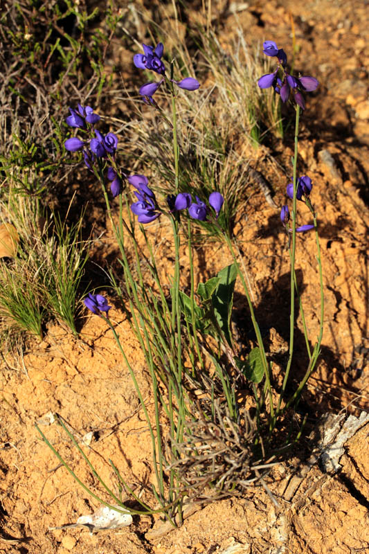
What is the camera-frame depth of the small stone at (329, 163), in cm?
152.2
